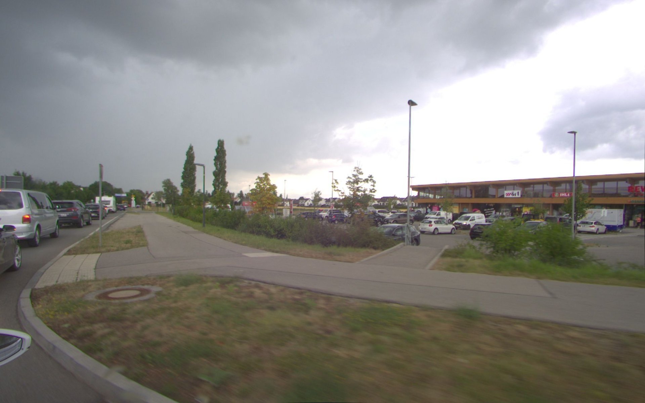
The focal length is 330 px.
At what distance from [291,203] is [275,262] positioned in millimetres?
69927

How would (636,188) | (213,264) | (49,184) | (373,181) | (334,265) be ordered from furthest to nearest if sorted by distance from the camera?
(49,184) → (636,188) → (373,181) → (334,265) → (213,264)

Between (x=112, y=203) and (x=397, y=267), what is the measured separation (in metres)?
56.3

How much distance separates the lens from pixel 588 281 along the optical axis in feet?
22.1

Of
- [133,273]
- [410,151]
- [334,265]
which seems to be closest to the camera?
[133,273]

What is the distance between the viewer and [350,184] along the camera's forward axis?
16.2 metres

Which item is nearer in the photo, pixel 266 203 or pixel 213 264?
pixel 213 264

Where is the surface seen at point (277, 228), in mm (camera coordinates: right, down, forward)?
(-2525, 1117, 18399)

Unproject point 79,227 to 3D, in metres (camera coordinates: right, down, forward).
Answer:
(-14.29, 1.14, 19.36)

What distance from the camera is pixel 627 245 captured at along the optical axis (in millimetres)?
25493

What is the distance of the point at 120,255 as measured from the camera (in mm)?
9161

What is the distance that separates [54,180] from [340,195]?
91.0 metres

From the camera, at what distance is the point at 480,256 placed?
31.0 ft

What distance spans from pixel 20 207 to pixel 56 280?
6856 mm

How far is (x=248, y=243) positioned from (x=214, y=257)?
3.50m

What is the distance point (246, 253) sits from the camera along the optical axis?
33.7 feet

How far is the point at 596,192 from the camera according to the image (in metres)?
57.9

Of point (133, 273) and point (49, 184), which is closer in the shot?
point (133, 273)

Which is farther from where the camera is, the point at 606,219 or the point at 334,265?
the point at 606,219

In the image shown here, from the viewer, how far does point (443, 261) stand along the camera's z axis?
29.7 feet

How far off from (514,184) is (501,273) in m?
73.4

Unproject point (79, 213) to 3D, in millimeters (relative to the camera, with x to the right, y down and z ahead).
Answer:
(-14448, 344, 19582)

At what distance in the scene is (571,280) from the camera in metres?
6.90
